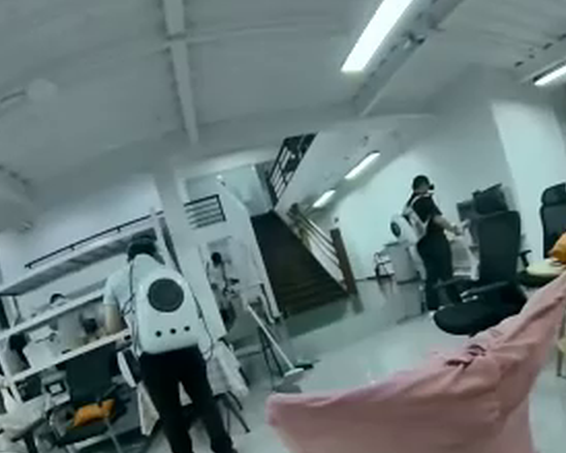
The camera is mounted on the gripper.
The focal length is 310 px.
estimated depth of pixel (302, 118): 12.7 feet
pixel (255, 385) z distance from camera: 9.5 feet
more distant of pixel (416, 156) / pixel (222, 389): Pixel (416, 156)
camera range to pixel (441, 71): 11.5 feet
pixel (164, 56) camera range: 8.0 feet
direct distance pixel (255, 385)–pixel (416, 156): 13.5 feet
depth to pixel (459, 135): 12.9 feet
